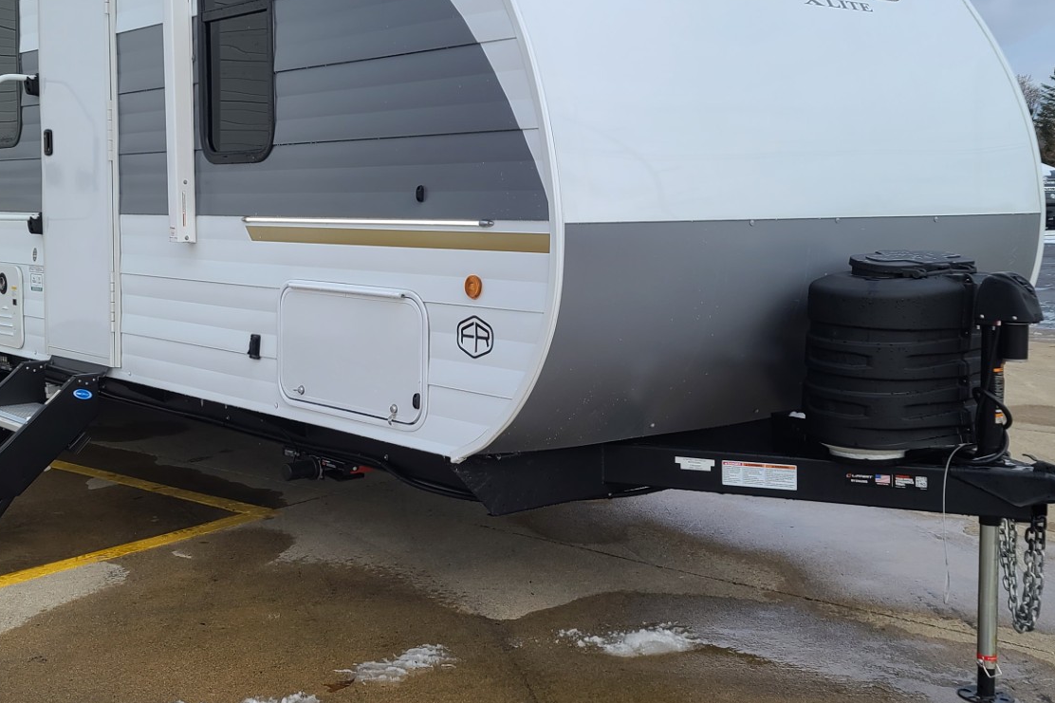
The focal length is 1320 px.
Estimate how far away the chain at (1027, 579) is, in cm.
359.4
